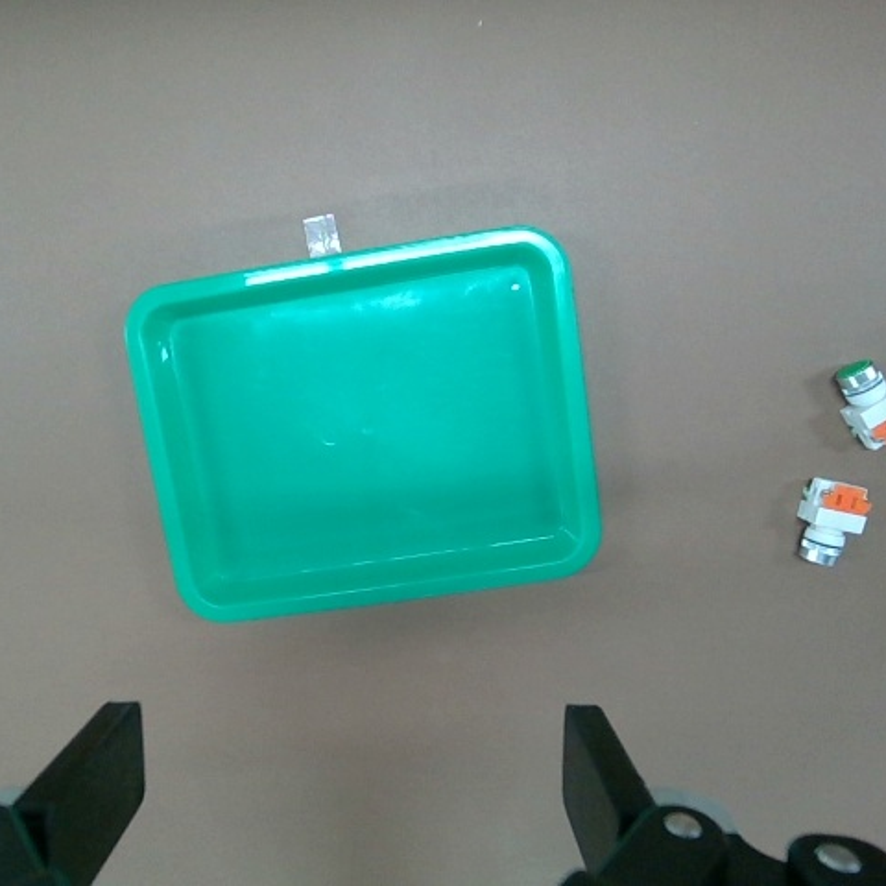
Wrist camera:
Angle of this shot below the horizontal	80 degrees
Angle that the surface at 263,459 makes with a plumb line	89 degrees
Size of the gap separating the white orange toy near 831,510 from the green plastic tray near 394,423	162 mm
